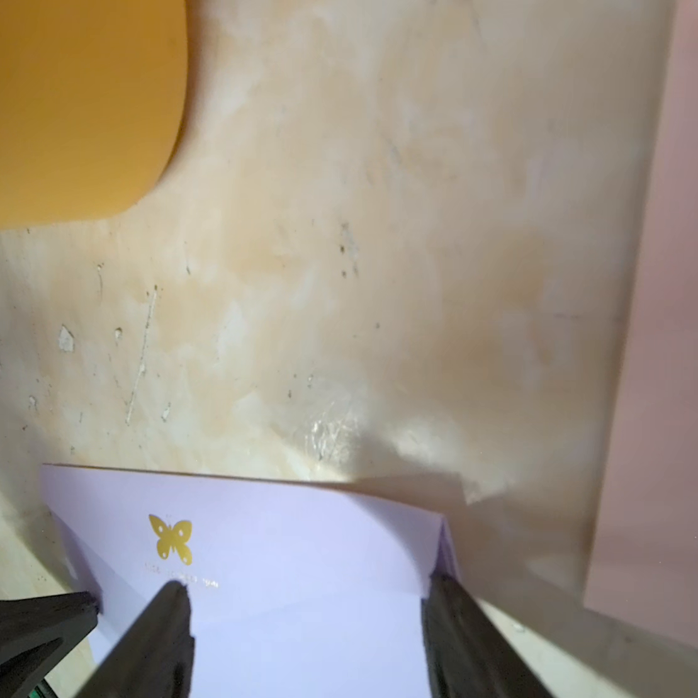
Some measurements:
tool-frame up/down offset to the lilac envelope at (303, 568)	2.4 cm down
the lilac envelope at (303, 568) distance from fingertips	3.6 cm
